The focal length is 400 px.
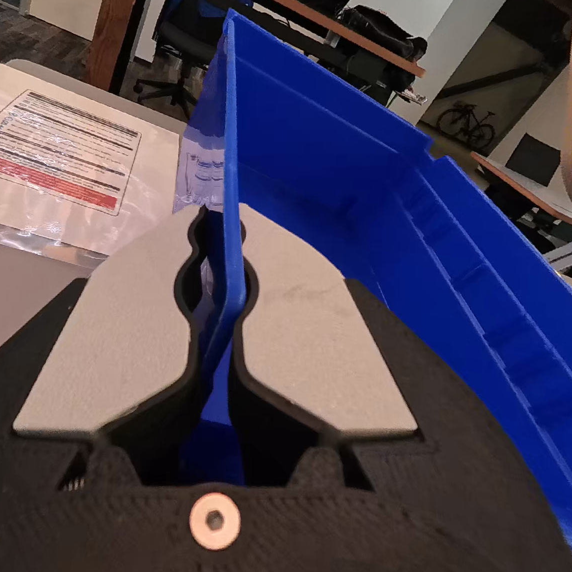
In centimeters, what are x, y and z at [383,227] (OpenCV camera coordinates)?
(8.0, -5.5, 36.9)

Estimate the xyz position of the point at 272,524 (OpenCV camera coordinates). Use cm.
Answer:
(-0.3, 2.8, 5.3)

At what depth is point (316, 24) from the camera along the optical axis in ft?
4.923

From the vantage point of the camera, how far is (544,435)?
233 millimetres

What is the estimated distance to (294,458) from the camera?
2.91 inches

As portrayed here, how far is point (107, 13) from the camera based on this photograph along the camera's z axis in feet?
6.606

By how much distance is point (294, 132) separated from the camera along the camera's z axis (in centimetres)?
33.8

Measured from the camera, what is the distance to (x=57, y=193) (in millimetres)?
280

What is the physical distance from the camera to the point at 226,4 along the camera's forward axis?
131.7 centimetres

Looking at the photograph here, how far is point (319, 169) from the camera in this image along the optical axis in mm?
366

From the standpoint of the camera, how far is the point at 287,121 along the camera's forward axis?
0.330m
